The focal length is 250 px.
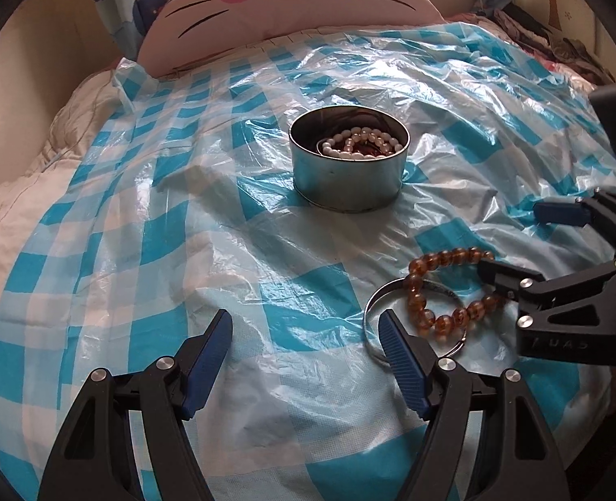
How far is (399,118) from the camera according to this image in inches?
9.57

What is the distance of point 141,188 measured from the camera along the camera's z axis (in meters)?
0.237

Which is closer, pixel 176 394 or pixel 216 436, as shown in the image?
pixel 176 394

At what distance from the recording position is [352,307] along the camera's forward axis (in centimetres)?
14.2

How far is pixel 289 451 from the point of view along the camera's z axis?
81mm

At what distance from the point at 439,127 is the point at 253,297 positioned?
0.255 meters

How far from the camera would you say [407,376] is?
0.078 metres

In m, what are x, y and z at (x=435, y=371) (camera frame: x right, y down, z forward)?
(0.043, 0.040, 0.069)

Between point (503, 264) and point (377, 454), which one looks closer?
point (377, 454)

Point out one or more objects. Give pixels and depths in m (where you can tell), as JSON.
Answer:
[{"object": "tin", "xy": [348, 163], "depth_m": 0.155}, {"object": "amber bracelet", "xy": [448, 293]}]

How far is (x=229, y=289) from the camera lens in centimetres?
14.9

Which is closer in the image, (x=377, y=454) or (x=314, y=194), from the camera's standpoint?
(x=377, y=454)

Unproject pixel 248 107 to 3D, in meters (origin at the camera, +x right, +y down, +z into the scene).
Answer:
(-0.087, -0.211, 0.319)

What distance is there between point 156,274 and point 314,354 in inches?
5.70

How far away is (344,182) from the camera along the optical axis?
16.9cm

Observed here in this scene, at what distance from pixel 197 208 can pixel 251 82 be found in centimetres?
36.3

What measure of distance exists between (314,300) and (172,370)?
9.4 centimetres

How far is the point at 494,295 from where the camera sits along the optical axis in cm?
11.9
